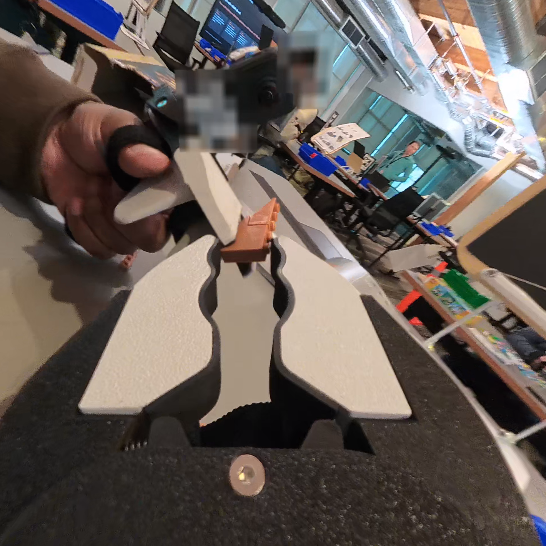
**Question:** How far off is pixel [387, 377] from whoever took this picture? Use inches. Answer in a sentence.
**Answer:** Pixel [387, 377] sits about 2.9 inches away.

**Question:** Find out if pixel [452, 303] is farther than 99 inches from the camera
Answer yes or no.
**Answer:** No

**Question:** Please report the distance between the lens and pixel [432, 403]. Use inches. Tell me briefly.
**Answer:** Maybe 2.8 inches.

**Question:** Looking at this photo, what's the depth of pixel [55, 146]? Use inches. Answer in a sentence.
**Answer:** I'd say 7.7 inches.

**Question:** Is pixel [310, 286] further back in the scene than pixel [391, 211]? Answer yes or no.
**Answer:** No

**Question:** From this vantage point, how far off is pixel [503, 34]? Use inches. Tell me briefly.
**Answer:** Somewhere near 122.7 inches.

